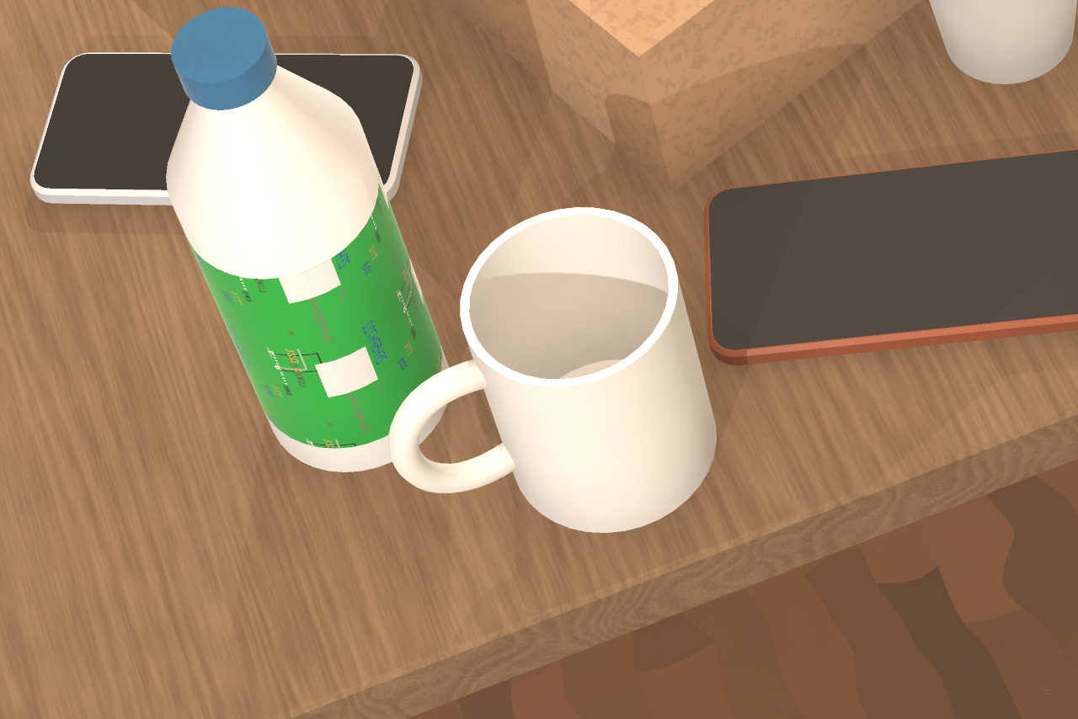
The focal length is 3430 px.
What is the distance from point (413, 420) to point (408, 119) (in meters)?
0.19

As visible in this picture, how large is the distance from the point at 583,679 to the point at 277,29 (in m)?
0.86

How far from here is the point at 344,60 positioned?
1.27 m

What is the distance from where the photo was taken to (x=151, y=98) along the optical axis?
50.37 inches

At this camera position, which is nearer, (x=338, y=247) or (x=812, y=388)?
(x=338, y=247)

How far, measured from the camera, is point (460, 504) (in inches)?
45.61

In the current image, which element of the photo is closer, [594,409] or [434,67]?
[594,409]

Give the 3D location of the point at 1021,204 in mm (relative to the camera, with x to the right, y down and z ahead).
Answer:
(166, -53, 1177)

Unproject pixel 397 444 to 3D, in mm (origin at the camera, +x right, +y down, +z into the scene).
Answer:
(-46, 28, 1104)

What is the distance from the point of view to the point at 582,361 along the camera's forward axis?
117.5 cm

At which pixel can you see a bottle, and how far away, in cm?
[297,246], 107.3 cm

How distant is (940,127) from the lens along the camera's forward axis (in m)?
1.21

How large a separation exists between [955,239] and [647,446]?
0.14 meters

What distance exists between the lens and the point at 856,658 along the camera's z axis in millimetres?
2060

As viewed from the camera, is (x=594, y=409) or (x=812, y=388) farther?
(x=812, y=388)

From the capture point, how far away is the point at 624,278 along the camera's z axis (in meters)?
1.13

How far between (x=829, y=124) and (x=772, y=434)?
0.13m

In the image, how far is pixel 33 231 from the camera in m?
1.26
